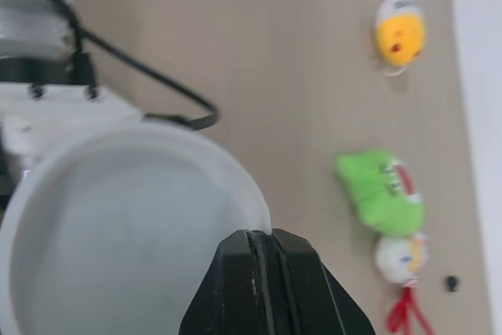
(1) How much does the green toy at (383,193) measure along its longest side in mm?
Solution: 96
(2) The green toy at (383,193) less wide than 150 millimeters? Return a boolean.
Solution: true
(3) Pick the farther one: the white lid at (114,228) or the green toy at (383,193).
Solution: green toy
